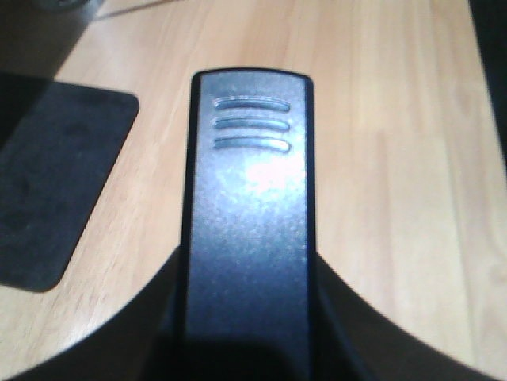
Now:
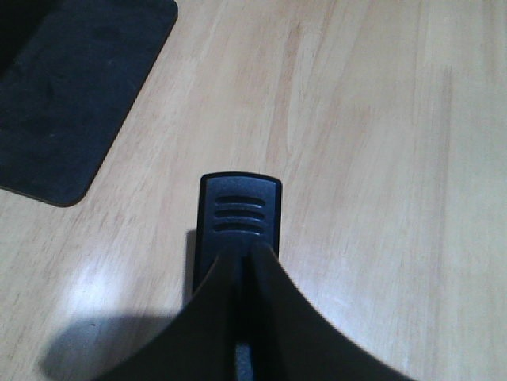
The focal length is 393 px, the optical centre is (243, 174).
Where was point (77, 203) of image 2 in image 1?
[53, 288]
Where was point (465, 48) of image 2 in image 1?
[393, 110]
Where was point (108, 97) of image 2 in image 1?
[79, 186]
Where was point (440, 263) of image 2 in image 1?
[391, 307]
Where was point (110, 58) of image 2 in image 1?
[81, 150]
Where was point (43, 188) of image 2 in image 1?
[21, 278]
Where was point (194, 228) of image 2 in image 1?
hidden
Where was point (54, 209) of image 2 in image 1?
[32, 295]
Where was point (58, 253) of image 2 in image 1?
[36, 339]
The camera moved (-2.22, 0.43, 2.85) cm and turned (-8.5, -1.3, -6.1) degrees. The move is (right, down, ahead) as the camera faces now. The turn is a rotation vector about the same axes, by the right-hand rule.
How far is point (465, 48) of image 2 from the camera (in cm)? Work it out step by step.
Same point in image 1: (393, 110)
Lens distortion: small
Corrected for the turn = (393, 110) rotated by (8.5, 1.3, 6.1) degrees = (418, 65)
Shift in x = 418 - 465 = -47 px
Pixels from centre = 418 - 243 = 175 px
Depth = (focal length · move right - pixels from centre · move ahead) / shift = (393 · (-2.22) - 175 · 2.85) / (-47) = (-872.46 - 498.75) / (-47) = -1371.21 / (-47) = 29.2 cm
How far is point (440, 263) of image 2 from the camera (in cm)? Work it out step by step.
Same point in image 1: (391, 307)
Lens distortion: small
Corrected for the turn = (391, 307) rotated by (8.5, 1.3, 6.1) degrees = (384, 260)
Shift in x = 384 - 440 = -56 px
Pixels from centre = 384 - 243 = 141 px
Depth = (focal length · move right - pixels from centre · move ahead) / shift = (393 · (-2.22) - 141 · 2.85) / (-56) = (-872.46 - 401.85) / (-56) = -1274.31 / (-56) = 22.8 cm
